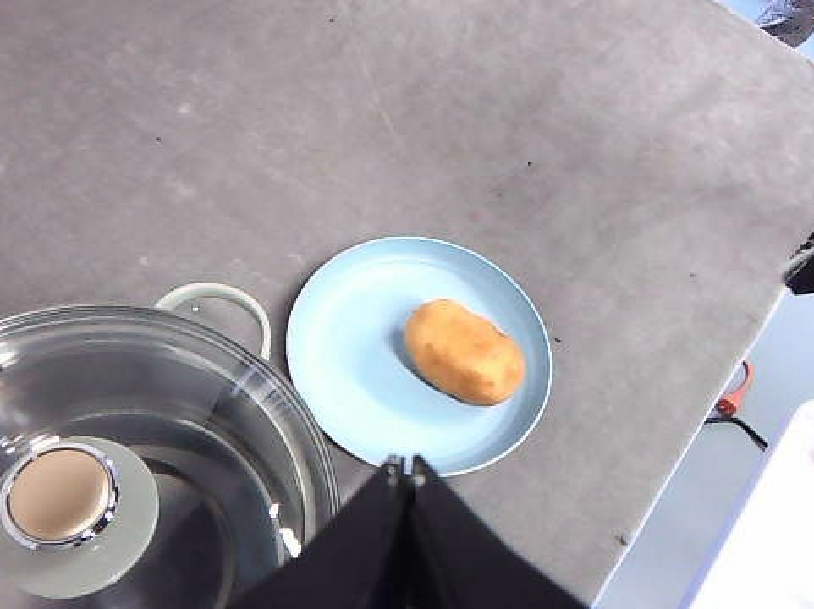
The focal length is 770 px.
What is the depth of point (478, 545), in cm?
9.7
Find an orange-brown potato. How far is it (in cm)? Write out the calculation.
Position in the image: (462, 354)
Endpoints: (406, 324), (518, 383)
Size in the image = sqrt((518 - 406)^2 + (383 - 324)^2) = 127 px
True size: about 9.5 cm
Distance = focal length * true size / size in the image = 770 * 9.5 / 127 = 57.6 cm
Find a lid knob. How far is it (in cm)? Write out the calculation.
Position in the image: (60, 501)
Endpoints: (9, 494), (112, 494)
Size in the image = 112 - 9 = 103 px
True size: about 4.1 cm
Distance = focal length * true size / size in the image = 770 * 4.1 / 103 = 30.7 cm
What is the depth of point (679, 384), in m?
0.622
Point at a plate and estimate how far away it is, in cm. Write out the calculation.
Position in the image: (349, 362)
Endpoints: (288, 333), (551, 374)
Size in the image = sqrt((551 - 288)^2 + (374 - 333)^2) = 266 px
True size: about 20.1 cm
Distance = focal length * true size / size in the image = 770 * 20.1 / 266 = 58.2 cm
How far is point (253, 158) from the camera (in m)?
0.665
